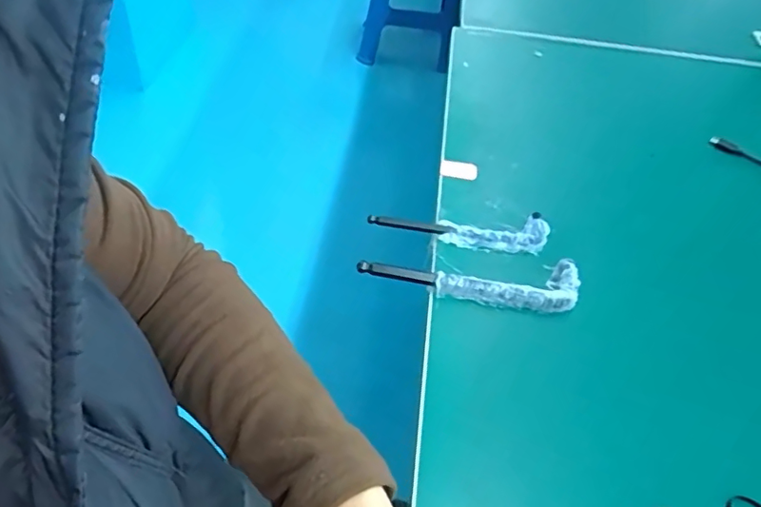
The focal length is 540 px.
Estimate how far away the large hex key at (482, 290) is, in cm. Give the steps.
Edge pixels: (360, 273), (577, 270)
Actual size ~ 17.6 cm
Apparent size = sqrt((577 - 360)**2 + (273 - 270)**2) = 217 px
Depth = focal length * actual size / apparent size = 540 * 17.6 / 217 = 43.8 cm
